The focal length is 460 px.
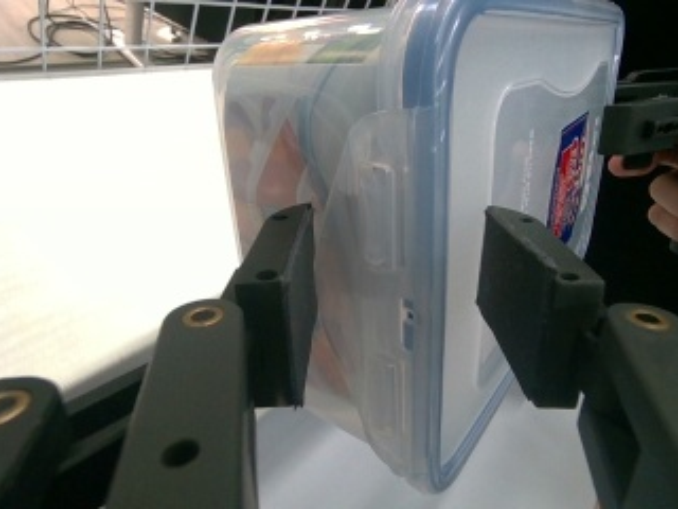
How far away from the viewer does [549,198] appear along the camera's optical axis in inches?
7.87

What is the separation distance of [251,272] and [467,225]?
6.9 centimetres

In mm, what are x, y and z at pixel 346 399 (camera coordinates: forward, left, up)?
(158, -3, -50)

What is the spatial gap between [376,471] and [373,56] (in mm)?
339

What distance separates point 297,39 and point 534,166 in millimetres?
106

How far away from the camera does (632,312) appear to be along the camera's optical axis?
0.074 meters

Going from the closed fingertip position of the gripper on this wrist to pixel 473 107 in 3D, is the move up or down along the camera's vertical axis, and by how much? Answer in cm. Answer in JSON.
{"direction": "up", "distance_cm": 4.0}

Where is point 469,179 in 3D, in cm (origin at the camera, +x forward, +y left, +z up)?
(12.6, -3.6, 2.1)

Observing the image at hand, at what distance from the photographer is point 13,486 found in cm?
5.1

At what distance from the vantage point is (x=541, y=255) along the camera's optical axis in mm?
85

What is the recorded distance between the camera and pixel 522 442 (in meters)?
0.433

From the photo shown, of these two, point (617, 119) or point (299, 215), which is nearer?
point (299, 215)

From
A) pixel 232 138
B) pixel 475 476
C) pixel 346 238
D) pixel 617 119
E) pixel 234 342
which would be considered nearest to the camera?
pixel 234 342

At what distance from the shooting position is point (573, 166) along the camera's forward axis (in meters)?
0.213

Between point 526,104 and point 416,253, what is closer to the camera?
point 416,253

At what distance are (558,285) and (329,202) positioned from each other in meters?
0.069

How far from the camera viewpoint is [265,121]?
0.468 feet

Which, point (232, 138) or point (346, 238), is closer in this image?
point (346, 238)

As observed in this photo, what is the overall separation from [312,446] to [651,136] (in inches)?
12.00

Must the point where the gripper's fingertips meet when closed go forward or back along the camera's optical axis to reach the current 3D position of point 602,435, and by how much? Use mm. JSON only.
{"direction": "back", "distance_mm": 40}

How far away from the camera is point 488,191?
147 millimetres

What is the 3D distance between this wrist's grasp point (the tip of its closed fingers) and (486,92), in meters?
0.053

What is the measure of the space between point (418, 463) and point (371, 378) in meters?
0.030

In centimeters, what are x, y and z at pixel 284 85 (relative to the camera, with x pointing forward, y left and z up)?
(13.1, 1.5, 4.8)

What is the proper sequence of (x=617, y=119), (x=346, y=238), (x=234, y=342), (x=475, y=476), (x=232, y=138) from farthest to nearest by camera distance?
(x=475, y=476), (x=617, y=119), (x=232, y=138), (x=346, y=238), (x=234, y=342)

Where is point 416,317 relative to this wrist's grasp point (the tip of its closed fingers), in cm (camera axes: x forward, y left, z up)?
(0.3, -0.2, -1.4)

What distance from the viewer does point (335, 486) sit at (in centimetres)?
34.4
